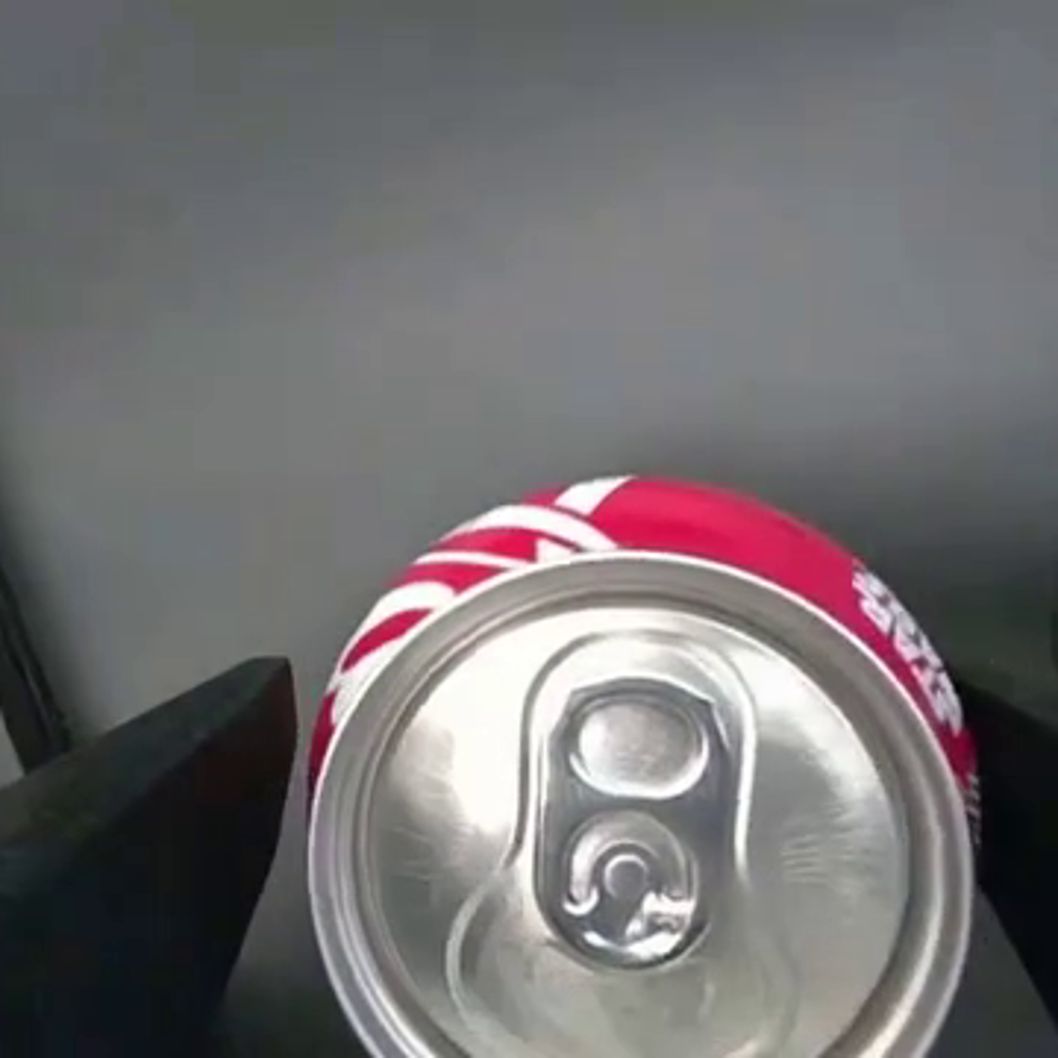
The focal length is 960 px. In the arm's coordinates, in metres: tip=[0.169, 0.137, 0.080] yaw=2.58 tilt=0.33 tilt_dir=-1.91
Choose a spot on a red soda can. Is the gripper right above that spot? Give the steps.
Red soda can: at (645, 794)
Going straight down, the gripper lands at: (619, 706)
Error right in the picture ≈ 0.001 m
Error up in the picture ≈ -0.004 m
Picture right, in the arm's axes = (cos(yaw), sin(yaw)) = (cos(2.58), sin(2.58)) = (-0.846, 0.533)
Picture up, in the arm's axes = (-sin(yaw), cos(yaw)) = (-0.533, -0.846)
Move = error right × picture right + error up × picture up = 0.001 × (-0.846, 0.533) + (-0.004) × (-0.533, -0.846) = (0.001, 0.004) m
Target = tip + move = (0.169, 0.137) + (0.001, 0.004) = (0.170, 0.141) m
Distance to move = √(0.001² + 0.004²) = 0.004 m
Lined up (within 0.02 m)? 0.004 < 0.02, so yes
